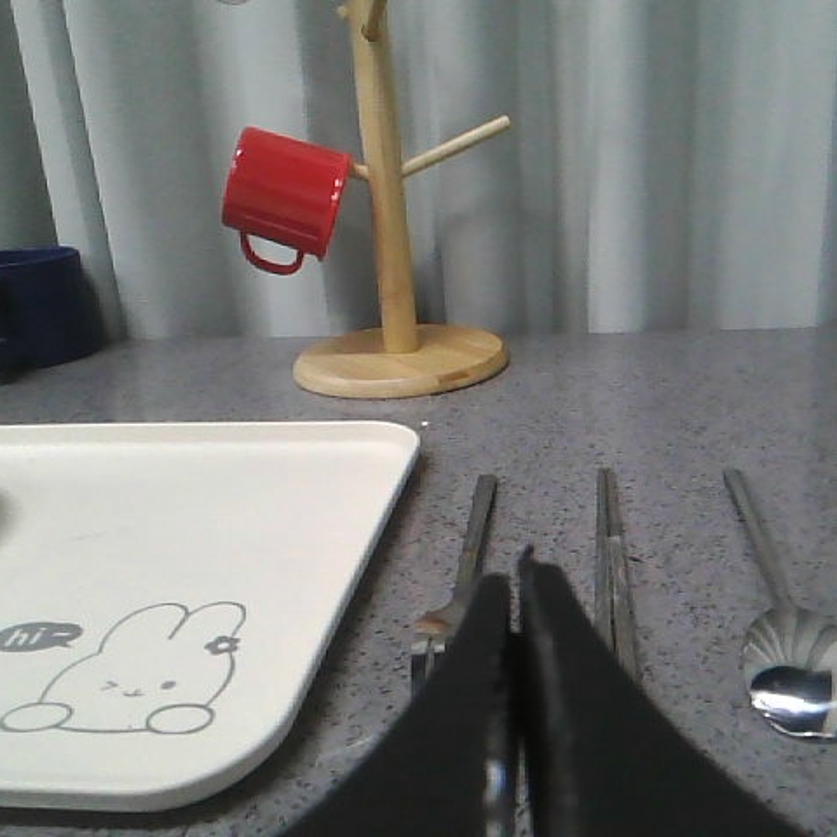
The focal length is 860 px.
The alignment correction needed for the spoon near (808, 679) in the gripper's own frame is 8.8 centimetres to the right and 10.0 centimetres down.
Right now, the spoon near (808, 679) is 17.8 centimetres from the gripper tips.
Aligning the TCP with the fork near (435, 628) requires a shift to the left.
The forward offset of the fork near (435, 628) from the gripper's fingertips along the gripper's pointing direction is 14.0 centimetres.
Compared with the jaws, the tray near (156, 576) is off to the left.
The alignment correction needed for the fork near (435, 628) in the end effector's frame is 2.7 centimetres to the left and 9.9 centimetres down.
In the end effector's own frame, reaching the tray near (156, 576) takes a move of 14.5 centimetres to the left, 11.8 centimetres down and 20.1 centimetres forward.
